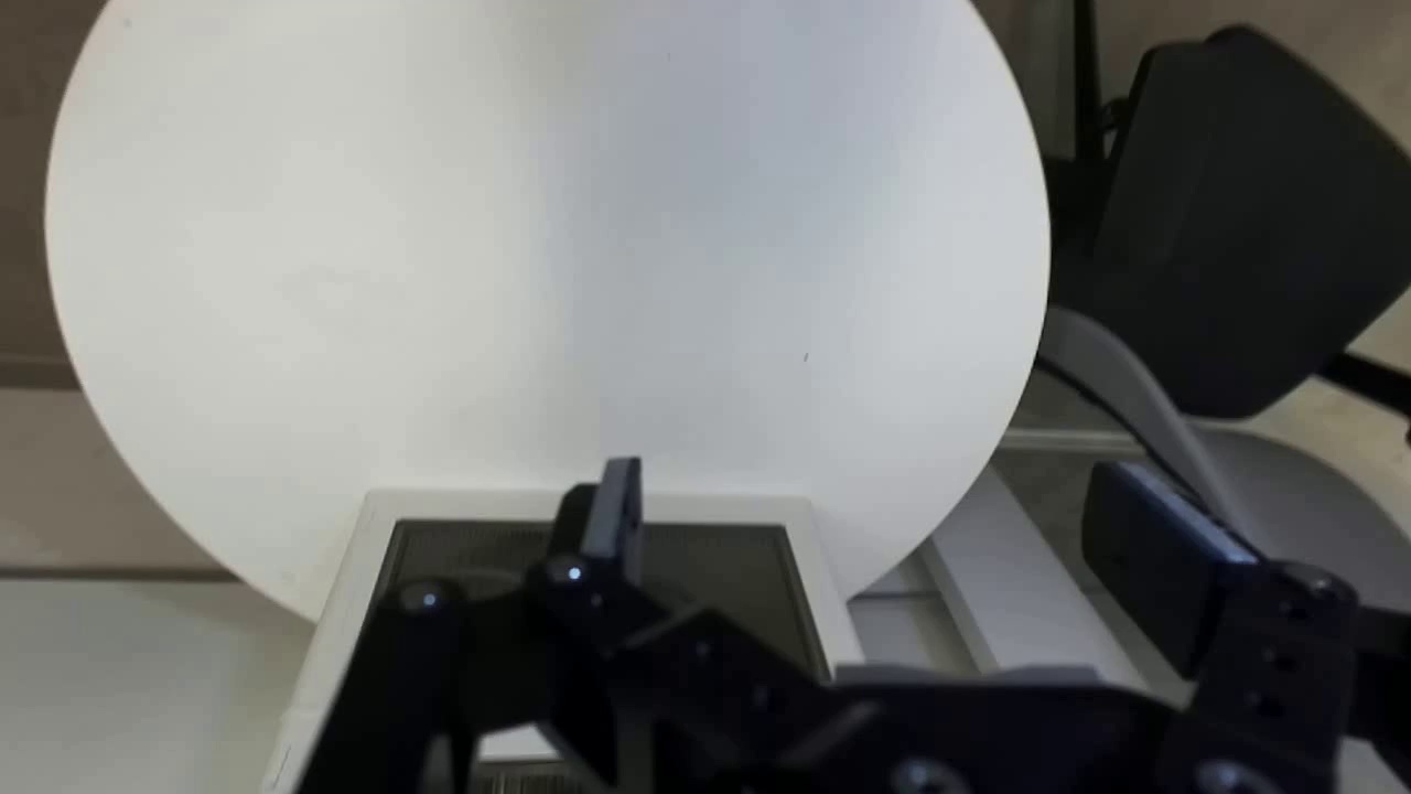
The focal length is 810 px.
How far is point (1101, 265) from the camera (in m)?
1.42
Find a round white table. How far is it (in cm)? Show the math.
Pixel: (551, 242)
Endpoints: (57, 308), (1043, 308)
Span in the image = 1043 - 57 = 986 px
Physical span ~ 91.1 cm
Depth = focal length * physical span / span in the image = 810 * 91.1 / 986 = 74.8 cm
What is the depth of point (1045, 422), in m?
1.42
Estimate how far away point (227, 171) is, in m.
0.66
